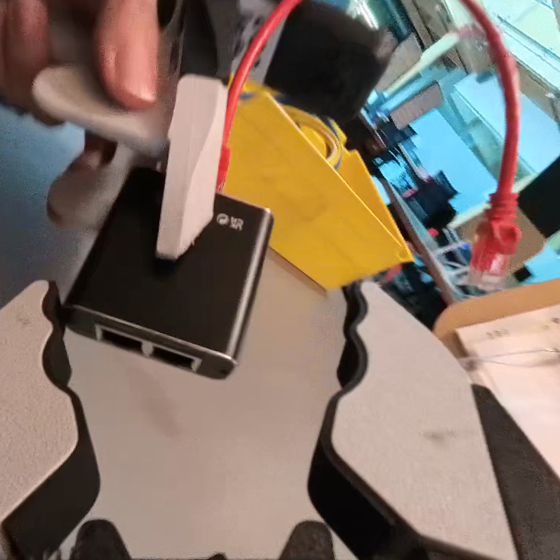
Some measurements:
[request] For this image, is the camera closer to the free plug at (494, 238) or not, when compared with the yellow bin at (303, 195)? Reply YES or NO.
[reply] YES
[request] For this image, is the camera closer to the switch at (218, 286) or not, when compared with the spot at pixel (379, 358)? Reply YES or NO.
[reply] NO
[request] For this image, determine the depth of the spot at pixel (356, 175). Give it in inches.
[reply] 23.8 inches
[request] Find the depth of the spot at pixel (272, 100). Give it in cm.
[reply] 31.2 centimetres
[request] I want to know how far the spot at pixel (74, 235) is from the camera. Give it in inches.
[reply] 8.5 inches
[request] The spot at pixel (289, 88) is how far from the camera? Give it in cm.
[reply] 22.7 centimetres
